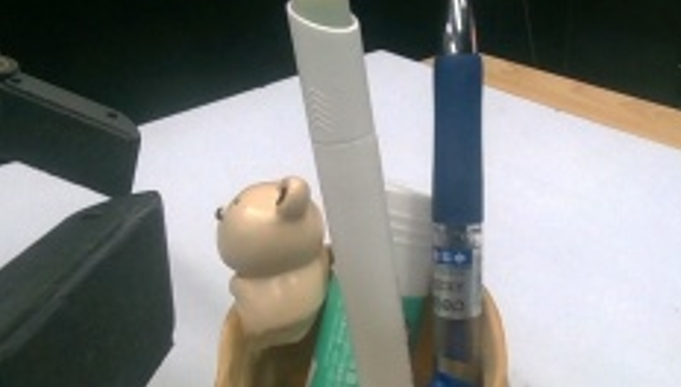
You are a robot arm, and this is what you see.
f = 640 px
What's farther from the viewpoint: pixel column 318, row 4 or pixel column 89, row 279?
pixel column 318, row 4
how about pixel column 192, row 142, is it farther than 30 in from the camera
no
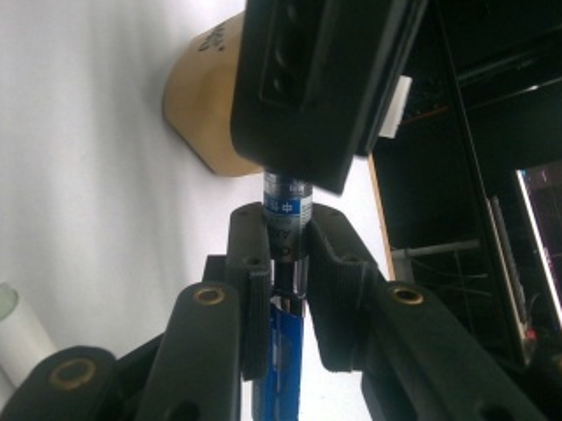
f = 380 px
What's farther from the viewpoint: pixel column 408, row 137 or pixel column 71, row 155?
pixel column 408, row 137
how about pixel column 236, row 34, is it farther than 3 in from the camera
yes
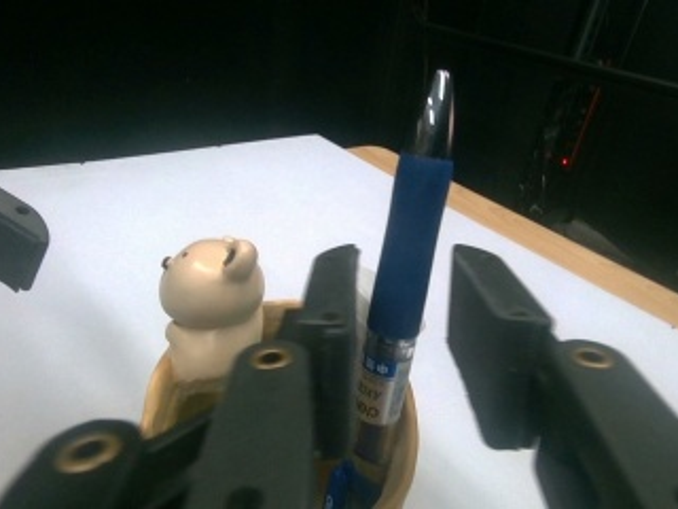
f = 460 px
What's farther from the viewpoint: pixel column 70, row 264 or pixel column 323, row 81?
pixel column 323, row 81
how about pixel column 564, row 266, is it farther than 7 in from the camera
yes
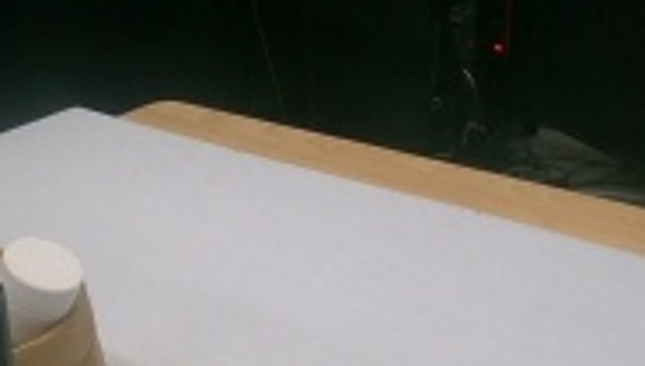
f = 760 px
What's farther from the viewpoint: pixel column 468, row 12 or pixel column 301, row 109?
pixel column 468, row 12
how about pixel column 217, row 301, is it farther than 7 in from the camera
yes
